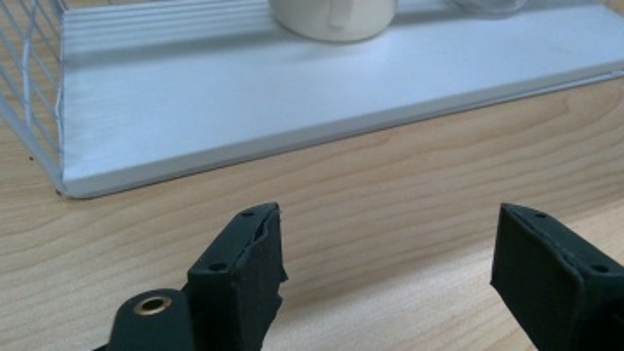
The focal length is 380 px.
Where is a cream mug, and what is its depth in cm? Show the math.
Location: (336, 21)
Opposite edges: (278, 20), (390, 20)
Span in the image = 390 - 278 = 112 px
Physical span ~ 6.9 cm
Depth = focal length * physical span / span in the image = 380 * 6.9 / 112 = 23.4 cm
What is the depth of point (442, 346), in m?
0.14
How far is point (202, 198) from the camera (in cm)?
17.3
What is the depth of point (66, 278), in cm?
14.4
